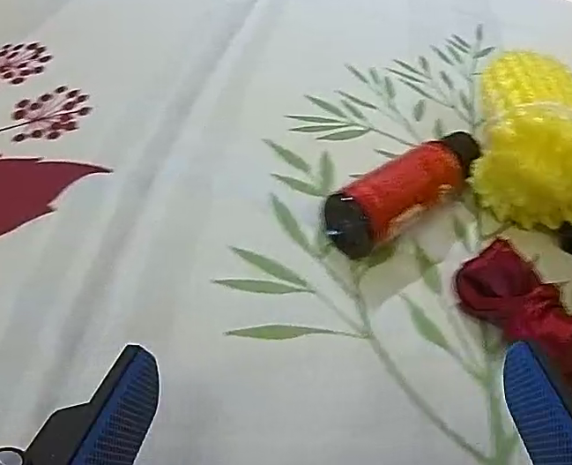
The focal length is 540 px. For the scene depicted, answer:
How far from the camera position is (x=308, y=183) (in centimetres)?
20.6

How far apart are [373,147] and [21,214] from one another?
0.474 ft

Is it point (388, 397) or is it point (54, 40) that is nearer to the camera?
point (388, 397)

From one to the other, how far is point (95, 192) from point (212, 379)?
0.090 m

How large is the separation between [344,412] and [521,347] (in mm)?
56

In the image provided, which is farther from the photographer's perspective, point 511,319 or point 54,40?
point 54,40

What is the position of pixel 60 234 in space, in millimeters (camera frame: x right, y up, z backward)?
(-81, -1, -182)

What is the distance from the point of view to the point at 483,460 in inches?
5.26

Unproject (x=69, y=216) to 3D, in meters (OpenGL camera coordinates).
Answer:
(-0.080, 0.005, -0.189)

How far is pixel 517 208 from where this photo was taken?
0.187 meters

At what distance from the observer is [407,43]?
291 millimetres

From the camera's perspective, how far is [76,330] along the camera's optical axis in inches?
6.17

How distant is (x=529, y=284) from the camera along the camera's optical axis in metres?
0.154

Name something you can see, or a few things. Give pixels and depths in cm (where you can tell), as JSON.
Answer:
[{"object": "cream flowered tablecloth", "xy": [58, 326], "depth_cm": 15.7}, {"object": "yellow foam net", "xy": [537, 147]}, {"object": "crumpled red cloth", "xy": [561, 318], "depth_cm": 14.1}]

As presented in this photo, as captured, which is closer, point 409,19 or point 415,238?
point 415,238

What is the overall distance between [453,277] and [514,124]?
2.18 inches

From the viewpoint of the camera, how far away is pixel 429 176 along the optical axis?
183mm

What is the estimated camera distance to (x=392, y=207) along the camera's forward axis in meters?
0.173
